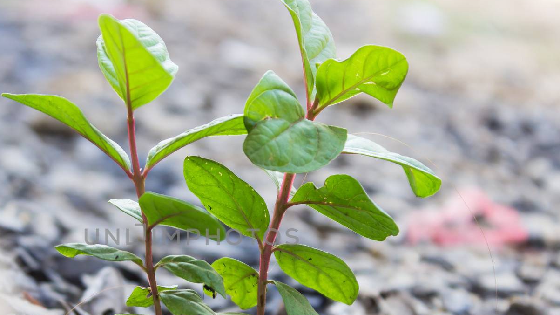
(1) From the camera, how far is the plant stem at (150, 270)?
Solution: Around 11.1 inches.
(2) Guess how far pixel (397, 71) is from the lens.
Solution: Its depth is about 10.6 inches.
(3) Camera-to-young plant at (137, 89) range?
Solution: 10.3 inches from the camera.
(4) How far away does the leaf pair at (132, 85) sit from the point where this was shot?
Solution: Estimated at 10.3 inches.
